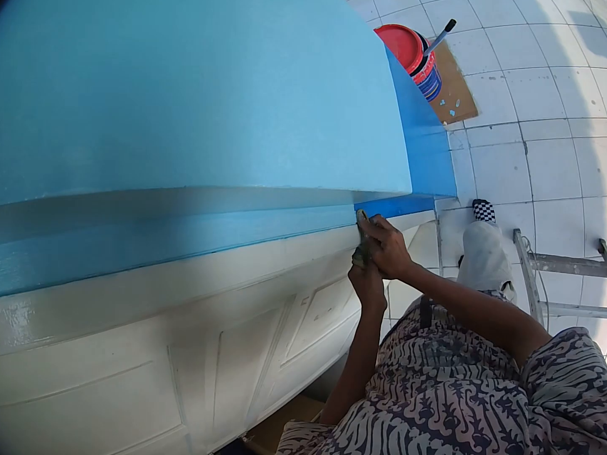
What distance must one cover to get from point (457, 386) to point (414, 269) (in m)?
0.248

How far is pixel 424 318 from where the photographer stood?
1.538ft

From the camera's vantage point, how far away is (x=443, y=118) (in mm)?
1116

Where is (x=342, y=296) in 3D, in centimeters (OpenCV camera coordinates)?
(13.0, 23.7, 86.0)

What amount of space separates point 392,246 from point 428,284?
101 mm

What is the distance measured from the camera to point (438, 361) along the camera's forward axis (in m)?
0.315

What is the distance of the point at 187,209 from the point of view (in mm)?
243

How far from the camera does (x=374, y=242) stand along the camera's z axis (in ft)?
1.646

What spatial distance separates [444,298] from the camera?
404 mm

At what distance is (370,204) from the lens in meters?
0.574

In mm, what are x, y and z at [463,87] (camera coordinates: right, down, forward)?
(815, -753, 1017)

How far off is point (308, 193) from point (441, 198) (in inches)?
42.99

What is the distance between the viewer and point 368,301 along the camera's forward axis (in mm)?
461

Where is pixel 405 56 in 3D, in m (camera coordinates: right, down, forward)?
(0.399, -0.716, 0.836)

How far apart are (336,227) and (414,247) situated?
96.1cm

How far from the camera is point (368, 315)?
1.501 ft
